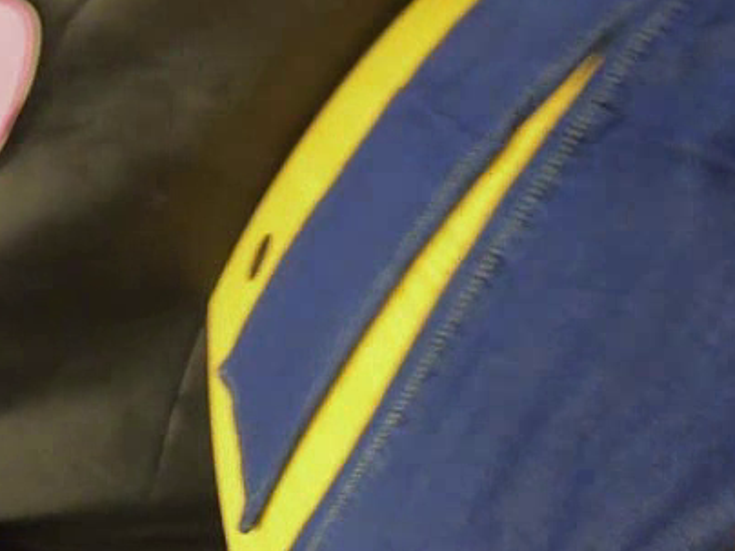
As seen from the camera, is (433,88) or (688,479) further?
(433,88)

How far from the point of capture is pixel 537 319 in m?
0.20

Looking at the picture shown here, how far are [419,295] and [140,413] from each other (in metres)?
0.65

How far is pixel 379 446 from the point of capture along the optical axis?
25.7 cm

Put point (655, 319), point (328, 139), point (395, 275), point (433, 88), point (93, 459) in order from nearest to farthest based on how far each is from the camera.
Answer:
point (655, 319), point (395, 275), point (433, 88), point (328, 139), point (93, 459)

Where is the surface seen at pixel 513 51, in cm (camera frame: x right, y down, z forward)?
(7.7, -16.3, 33.8)

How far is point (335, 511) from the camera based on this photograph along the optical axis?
270 millimetres

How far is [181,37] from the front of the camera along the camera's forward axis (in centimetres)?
58.4

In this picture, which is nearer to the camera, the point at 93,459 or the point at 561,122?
the point at 561,122

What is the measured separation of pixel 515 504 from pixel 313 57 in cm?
62.8

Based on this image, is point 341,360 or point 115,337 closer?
point 341,360

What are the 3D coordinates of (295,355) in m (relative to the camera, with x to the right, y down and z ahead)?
(-0.052, 0.061, 0.411)

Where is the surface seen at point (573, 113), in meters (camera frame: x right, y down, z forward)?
(0.085, -0.086, 0.243)

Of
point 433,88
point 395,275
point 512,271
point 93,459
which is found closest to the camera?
point 512,271

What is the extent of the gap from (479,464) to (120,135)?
602 mm

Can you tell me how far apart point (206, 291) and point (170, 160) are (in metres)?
0.21

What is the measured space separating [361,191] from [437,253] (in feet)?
0.47

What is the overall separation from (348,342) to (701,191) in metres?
0.23

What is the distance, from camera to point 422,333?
26.4cm

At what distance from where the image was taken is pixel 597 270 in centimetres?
18.6

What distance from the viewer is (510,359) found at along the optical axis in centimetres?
20.5

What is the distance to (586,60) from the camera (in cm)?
26.7

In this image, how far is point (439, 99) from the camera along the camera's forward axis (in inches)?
15.50
